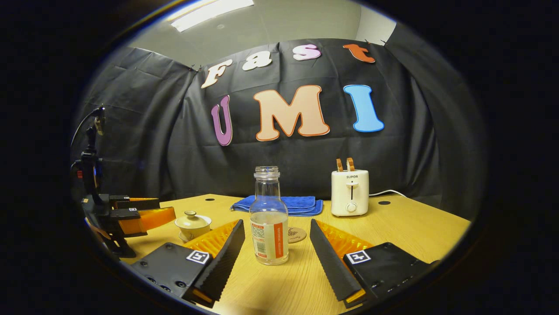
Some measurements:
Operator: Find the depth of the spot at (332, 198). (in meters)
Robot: 0.416
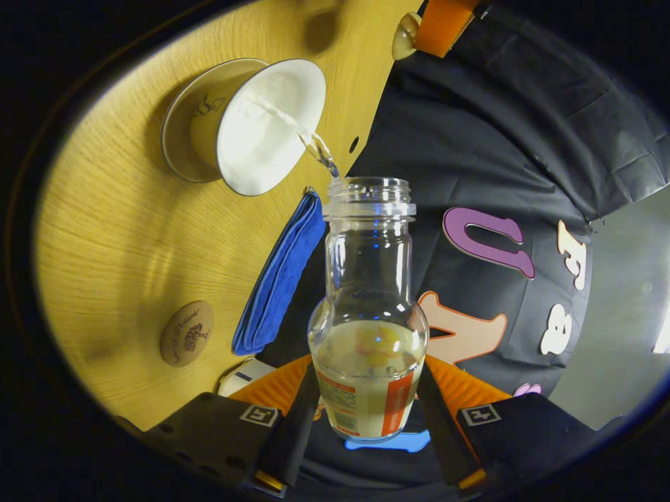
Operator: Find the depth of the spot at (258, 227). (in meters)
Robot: 0.301
